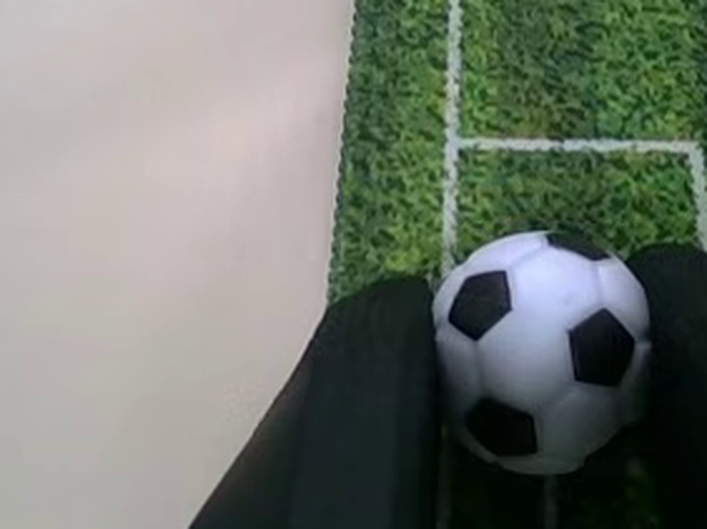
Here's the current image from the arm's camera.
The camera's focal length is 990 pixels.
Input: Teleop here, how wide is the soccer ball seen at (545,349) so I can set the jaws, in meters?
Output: 0.018 meters
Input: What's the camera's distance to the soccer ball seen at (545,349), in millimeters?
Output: 82 millimeters
